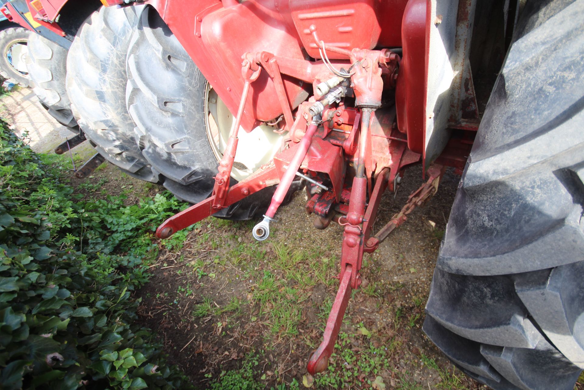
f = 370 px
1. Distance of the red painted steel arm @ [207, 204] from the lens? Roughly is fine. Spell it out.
one hundred fifty-eight centimetres
